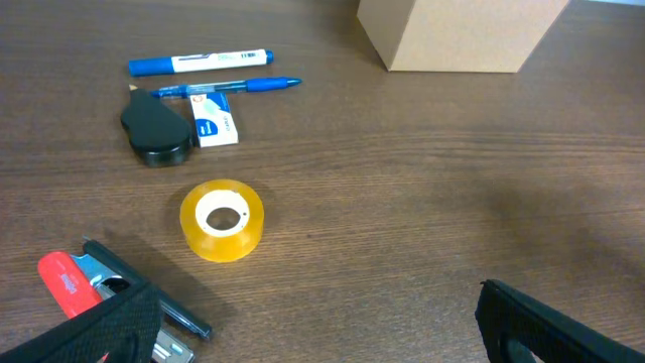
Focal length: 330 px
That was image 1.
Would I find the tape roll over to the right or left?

Left

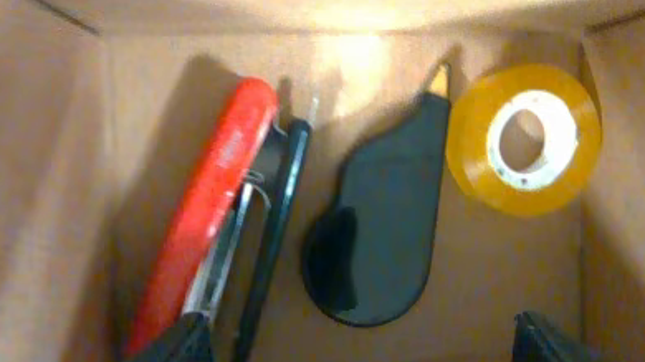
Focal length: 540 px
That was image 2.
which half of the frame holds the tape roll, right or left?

Right

